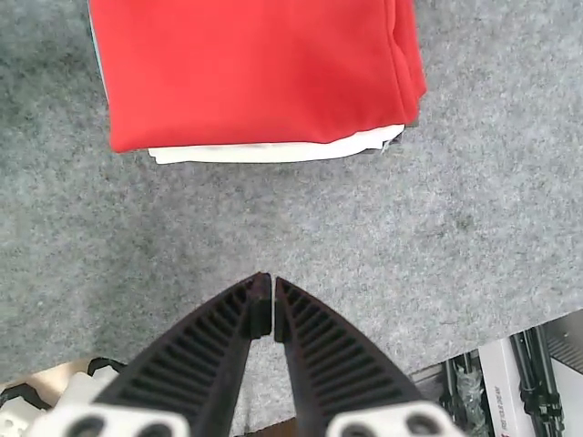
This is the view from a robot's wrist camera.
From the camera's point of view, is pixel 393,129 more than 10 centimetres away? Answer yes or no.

yes

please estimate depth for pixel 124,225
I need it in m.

Estimated at 0.252 metres.

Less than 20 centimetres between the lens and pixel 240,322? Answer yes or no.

yes

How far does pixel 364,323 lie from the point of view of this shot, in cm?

Its depth is about 29.8 centimetres.

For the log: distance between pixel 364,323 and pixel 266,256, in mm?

Approximately 89 millimetres.

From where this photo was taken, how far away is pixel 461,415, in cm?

Approximately 116.5 centimetres.

